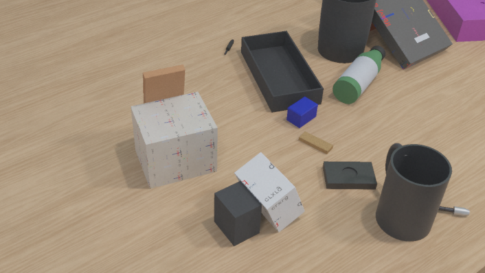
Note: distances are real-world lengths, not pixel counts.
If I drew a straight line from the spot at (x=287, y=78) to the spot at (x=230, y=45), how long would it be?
14.5 cm
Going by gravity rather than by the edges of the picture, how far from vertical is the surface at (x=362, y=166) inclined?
90°
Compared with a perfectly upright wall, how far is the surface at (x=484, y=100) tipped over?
90°
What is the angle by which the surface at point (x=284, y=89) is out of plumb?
90°
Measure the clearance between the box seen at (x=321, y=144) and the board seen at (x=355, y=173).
2.8 cm
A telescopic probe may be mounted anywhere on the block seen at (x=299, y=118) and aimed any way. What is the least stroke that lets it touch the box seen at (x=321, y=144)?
1.5 cm
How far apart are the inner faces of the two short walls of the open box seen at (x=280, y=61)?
18.4 cm
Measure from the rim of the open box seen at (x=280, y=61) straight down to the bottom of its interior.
3.3 cm
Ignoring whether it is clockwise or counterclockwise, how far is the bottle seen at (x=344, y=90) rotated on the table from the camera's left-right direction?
58°
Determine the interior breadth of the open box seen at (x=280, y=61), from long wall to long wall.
8.7 cm
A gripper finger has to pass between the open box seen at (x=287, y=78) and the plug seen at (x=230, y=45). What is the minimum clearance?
2.1 cm
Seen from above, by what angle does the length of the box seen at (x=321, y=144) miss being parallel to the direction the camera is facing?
56°
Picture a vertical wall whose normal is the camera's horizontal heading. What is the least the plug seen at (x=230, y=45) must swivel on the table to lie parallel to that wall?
73°
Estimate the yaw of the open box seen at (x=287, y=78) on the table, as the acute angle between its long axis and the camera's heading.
19°
